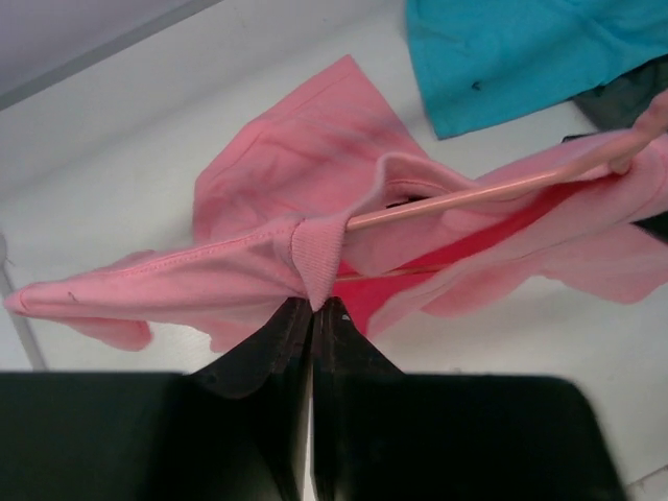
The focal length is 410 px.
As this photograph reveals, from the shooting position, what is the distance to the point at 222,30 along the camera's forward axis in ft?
1.668

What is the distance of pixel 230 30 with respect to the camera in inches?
19.99

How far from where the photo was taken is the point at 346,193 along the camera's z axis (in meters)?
0.459

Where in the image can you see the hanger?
(470,194)

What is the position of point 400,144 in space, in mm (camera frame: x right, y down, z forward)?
(80, -128, 465)

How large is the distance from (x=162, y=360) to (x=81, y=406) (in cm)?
45.8

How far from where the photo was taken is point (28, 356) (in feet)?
1.438

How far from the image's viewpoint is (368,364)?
3.24 inches

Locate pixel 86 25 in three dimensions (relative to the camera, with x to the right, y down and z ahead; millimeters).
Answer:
(-302, -286, 499)

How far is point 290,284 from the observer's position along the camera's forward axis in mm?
132

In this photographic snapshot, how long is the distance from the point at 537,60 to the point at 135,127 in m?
0.483

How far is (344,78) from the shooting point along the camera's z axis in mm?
484

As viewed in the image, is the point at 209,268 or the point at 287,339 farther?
the point at 209,268

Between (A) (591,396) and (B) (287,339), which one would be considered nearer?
(B) (287,339)

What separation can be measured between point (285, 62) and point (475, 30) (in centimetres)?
23.0

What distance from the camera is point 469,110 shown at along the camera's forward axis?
1.530 ft

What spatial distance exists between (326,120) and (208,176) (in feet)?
0.497

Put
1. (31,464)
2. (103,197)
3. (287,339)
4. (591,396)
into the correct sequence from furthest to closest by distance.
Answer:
(103,197) > (591,396) > (287,339) > (31,464)
